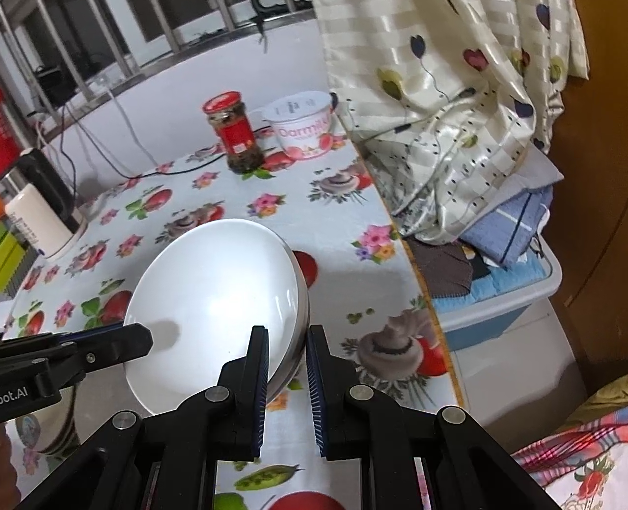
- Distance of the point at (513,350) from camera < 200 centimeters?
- yes
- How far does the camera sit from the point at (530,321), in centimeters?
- 87.2 centimeters
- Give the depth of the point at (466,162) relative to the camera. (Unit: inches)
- 17.7 inches
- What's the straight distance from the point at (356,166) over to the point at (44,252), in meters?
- 0.660 meters
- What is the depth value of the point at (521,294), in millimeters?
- 575 millimeters
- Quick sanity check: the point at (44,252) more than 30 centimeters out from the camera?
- yes
